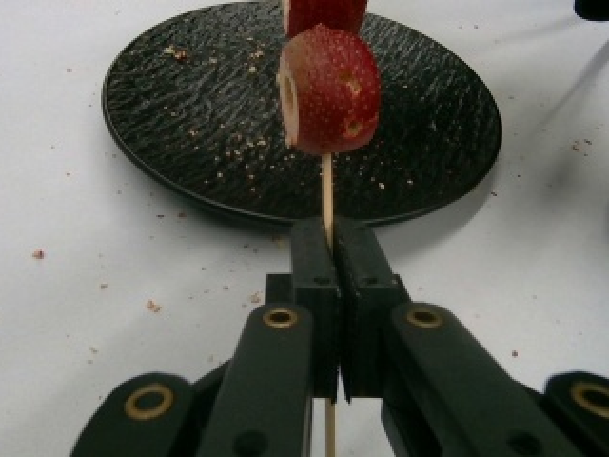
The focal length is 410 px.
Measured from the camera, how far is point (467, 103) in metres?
0.233

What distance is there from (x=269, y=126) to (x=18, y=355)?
14.9 cm

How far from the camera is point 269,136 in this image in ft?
0.692

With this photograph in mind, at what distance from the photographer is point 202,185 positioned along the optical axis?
0.167 metres

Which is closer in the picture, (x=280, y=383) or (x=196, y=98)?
(x=280, y=383)

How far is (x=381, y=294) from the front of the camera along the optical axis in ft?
0.251

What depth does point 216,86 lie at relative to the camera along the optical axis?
23.5 cm

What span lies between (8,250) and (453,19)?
36.6cm

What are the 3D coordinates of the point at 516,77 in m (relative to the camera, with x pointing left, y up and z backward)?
(-0.151, 0.108, -0.300)

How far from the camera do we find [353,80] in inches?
3.07

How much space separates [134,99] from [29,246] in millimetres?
87

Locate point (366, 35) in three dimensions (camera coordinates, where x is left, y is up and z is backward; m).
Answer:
(-0.042, 0.131, -0.281)

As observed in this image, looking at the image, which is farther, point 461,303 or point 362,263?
point 461,303

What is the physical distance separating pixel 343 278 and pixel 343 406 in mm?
61

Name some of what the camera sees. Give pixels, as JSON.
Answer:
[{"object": "skewer", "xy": [328, 193]}]

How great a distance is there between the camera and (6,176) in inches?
7.37

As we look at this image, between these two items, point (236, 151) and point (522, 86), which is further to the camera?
point (522, 86)

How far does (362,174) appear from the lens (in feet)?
0.642
